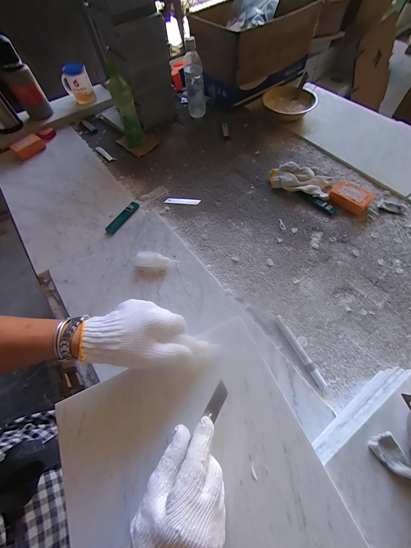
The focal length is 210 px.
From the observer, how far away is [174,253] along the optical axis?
519 millimetres

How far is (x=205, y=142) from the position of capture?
0.70 m

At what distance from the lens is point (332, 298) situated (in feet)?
1.50

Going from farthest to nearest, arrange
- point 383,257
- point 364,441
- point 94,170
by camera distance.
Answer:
point 94,170
point 383,257
point 364,441

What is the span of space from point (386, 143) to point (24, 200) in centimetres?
110.2

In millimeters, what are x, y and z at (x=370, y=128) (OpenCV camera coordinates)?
(517, -455, 664)

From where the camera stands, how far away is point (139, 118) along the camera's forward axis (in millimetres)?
736

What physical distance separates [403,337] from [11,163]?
1.22 metres

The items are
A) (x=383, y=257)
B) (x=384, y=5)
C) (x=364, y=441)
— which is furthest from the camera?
(x=384, y=5)

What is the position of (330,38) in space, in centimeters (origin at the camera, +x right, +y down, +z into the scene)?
(73.0, -137.0, 123.4)

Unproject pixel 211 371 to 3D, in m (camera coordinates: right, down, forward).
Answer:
(0.009, 0.144, 0.309)

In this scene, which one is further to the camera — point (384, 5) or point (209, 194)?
point (384, 5)

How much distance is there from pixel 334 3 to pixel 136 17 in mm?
1318

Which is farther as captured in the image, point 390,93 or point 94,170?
point 390,93

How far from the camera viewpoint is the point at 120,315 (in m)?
0.28

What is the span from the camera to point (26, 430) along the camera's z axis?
37.8cm

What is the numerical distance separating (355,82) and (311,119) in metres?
1.18

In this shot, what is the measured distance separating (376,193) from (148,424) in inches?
29.40

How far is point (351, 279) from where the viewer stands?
1.555 ft

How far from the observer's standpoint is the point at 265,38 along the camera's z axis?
61.5cm

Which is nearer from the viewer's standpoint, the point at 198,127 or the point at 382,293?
the point at 382,293

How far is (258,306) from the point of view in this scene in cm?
45.3

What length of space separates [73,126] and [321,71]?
1.55 m
